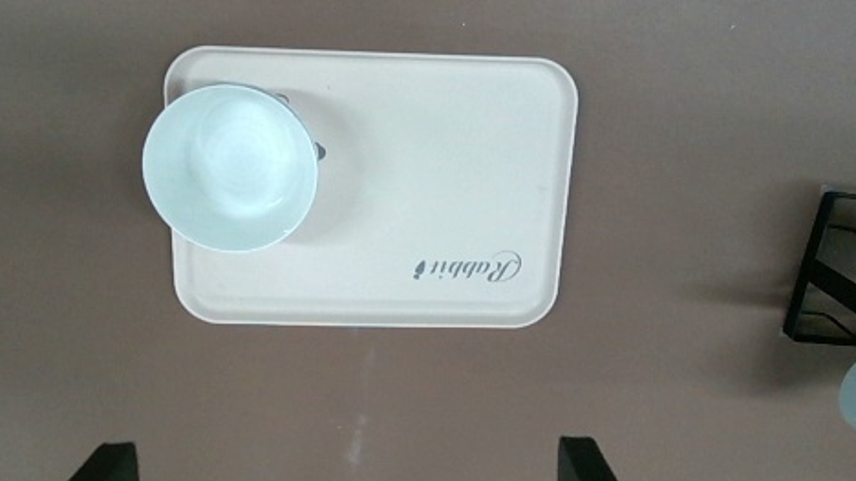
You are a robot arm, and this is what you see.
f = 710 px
How big is the gap between the gripper tips and the white bowl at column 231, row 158?
approximately 38.7 centimeters
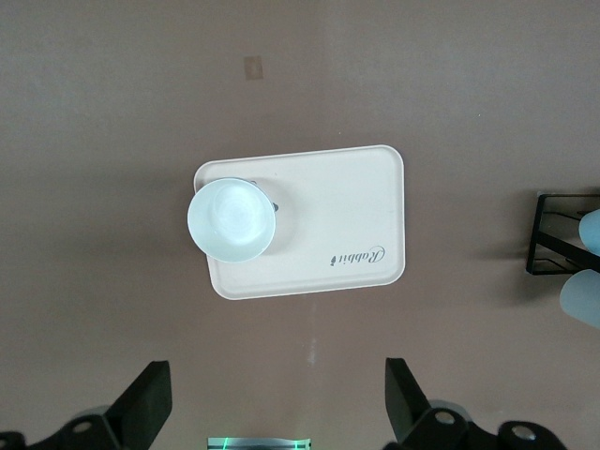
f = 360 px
How big is the gap between the gripper tips and the tray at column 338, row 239?
approximately 41.1 centimeters
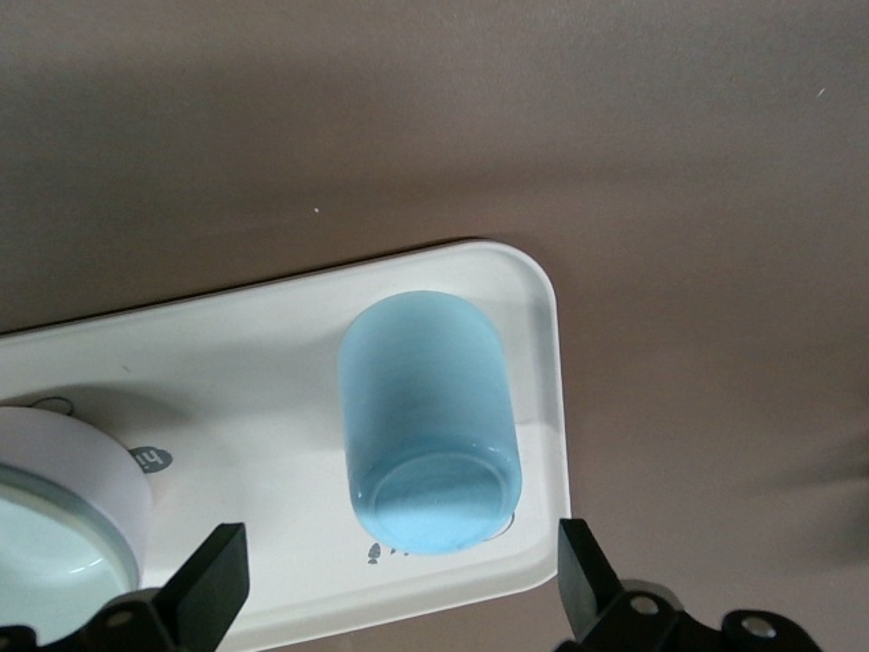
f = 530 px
How big is the gap between the gripper tips and the light blue handleless tumbler?
approximately 3.3 centimeters
